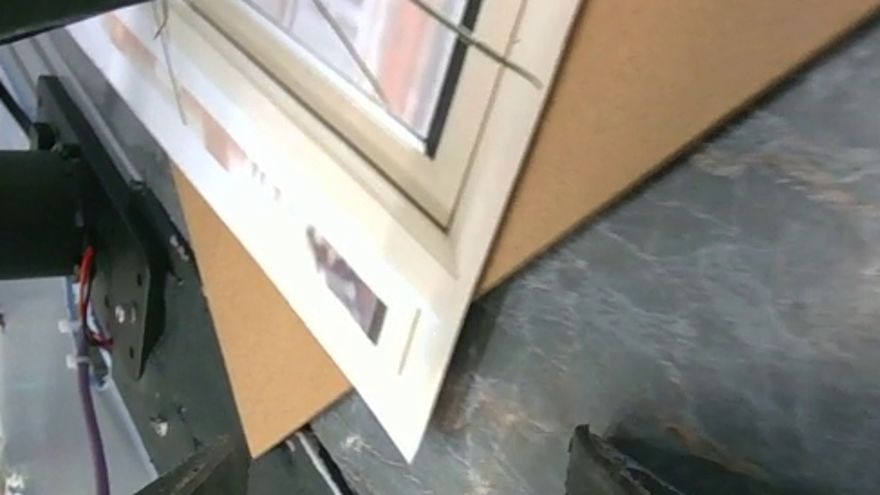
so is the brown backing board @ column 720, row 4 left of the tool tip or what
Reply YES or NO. NO
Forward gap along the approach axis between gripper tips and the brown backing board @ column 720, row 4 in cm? 3.3 centimeters
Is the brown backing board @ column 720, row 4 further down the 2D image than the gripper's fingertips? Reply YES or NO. NO
